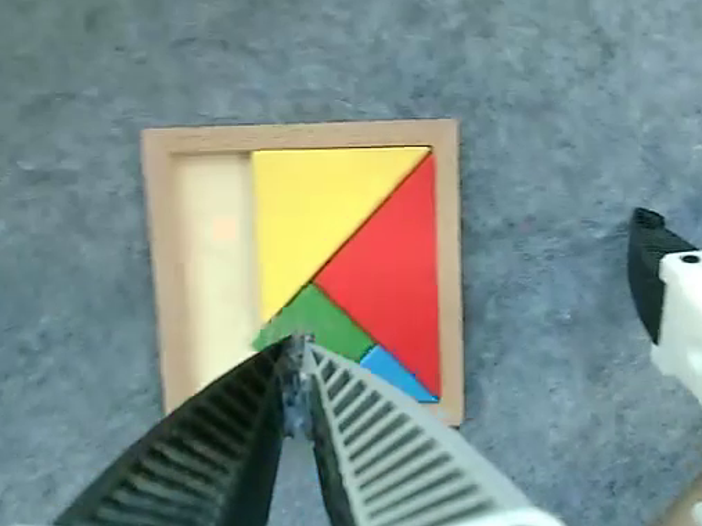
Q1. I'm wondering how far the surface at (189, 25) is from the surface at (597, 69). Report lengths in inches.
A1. Close to 6.3 inches.

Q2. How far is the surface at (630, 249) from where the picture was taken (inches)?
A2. Roughly 9.1 inches from the viewpoint.

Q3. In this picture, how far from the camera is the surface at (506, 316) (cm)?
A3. Its depth is about 26.0 centimeters.

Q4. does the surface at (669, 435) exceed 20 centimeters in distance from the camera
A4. Yes

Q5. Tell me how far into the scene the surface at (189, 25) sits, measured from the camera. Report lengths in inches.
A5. About 9.5 inches from the camera.

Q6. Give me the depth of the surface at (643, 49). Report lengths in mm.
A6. It's roughly 247 millimeters from the lens.

